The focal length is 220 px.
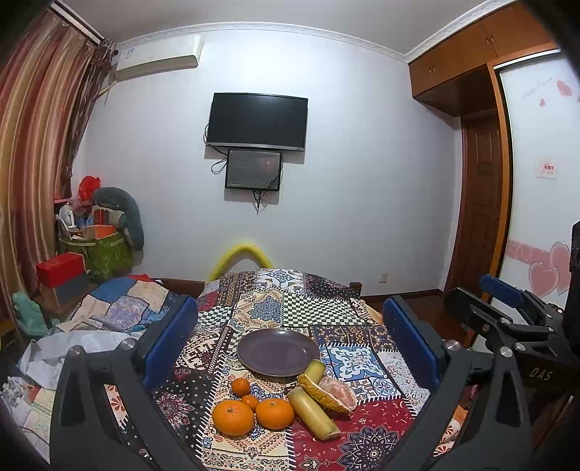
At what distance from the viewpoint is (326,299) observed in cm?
84.2

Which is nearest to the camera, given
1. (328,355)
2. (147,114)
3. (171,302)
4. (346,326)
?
(328,355)

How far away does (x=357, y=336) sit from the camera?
1.835 feet

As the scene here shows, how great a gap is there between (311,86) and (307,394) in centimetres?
193.9

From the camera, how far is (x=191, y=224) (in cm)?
162.2

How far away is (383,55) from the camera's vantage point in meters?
1.533

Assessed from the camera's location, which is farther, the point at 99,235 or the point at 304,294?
the point at 99,235

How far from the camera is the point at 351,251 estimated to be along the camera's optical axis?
185.5 cm

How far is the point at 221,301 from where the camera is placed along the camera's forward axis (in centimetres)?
77.4

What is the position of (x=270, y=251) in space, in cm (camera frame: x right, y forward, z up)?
(-16.2, 175.3, -13.9)

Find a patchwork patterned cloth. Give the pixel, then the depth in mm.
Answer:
(276, 308), 698 mm

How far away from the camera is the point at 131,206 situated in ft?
4.599

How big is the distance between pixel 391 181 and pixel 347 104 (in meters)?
0.763

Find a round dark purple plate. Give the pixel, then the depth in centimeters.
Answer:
(277, 351), 49.2 centimeters

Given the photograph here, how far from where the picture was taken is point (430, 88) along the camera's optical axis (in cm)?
136.6

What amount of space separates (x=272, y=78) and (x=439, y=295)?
9.078 feet

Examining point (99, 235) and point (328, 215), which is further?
point (328, 215)

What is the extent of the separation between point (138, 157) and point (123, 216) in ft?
1.655

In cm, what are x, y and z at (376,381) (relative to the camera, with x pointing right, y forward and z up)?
(18.6, 38.2, -32.1)
